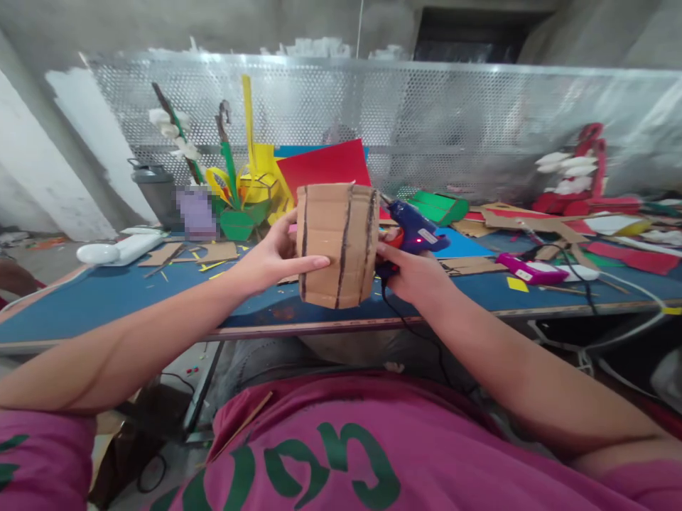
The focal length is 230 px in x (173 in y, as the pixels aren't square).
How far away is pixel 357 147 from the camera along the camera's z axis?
668 millimetres

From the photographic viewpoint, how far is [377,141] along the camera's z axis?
2.111 m

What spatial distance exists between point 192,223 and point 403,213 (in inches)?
19.39

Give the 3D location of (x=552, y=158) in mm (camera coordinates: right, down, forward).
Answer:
(659, -404, 792)

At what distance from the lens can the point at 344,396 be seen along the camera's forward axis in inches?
11.27

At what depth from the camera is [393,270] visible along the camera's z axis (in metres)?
0.308

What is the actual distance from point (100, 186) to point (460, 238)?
106.61 inches

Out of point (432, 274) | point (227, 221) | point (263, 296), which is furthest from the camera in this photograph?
point (227, 221)

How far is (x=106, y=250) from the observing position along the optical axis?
1.260ft

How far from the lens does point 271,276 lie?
0.805 ft

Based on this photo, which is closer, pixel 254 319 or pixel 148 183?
pixel 254 319

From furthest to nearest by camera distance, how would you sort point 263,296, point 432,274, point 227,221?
1. point 227,221
2. point 263,296
3. point 432,274

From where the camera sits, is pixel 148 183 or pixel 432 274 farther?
pixel 148 183

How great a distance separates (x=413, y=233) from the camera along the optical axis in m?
0.293

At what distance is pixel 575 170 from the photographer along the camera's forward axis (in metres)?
0.778

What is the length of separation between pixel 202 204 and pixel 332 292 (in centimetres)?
47.4

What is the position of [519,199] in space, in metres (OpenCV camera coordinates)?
(0.692, -0.292, 0.971)

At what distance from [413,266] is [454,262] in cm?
24.6

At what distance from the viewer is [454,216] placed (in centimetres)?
67.9

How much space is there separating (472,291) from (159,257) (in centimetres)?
61.4

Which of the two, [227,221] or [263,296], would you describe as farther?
[227,221]

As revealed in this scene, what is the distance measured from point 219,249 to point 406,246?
1.344 feet

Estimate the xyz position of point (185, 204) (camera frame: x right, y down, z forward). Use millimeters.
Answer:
(-371, -160, 509)
